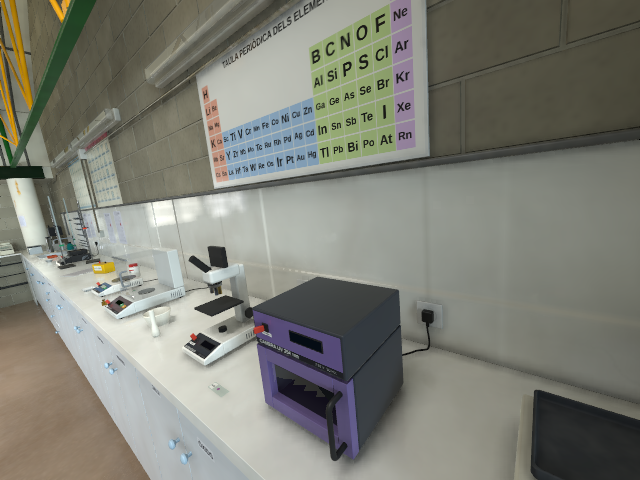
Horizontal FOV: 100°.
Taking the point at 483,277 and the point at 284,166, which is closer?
the point at 483,277

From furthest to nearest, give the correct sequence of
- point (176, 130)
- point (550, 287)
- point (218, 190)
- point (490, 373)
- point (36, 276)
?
point (36, 276)
point (176, 130)
point (218, 190)
point (490, 373)
point (550, 287)

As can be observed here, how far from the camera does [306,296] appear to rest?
714 millimetres

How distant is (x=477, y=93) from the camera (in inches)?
28.04

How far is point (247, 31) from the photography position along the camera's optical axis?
3.868 feet

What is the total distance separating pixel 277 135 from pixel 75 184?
4147 millimetres

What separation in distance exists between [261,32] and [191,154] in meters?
0.858

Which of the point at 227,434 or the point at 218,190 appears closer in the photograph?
the point at 227,434

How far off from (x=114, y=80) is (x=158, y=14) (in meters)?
0.946

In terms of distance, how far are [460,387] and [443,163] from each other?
2.026 feet

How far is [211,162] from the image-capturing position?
1539mm

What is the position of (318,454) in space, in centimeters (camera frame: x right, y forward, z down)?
(-0.3, 58.6, 46.6)

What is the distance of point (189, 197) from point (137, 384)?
1.114 m

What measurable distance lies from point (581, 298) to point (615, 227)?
181 mm

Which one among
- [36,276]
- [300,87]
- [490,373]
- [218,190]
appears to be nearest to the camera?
[490,373]

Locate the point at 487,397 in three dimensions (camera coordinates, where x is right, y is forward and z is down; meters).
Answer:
(0.430, 0.692, 0.404)

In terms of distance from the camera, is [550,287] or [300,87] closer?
[550,287]

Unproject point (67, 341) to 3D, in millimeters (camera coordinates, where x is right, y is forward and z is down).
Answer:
(-2615, 2794, 1051)

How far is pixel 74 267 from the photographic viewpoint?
2936 mm

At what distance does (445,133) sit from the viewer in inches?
30.64

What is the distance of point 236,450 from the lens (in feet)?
2.015

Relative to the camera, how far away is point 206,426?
0.691 m

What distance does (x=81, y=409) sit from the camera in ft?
7.131
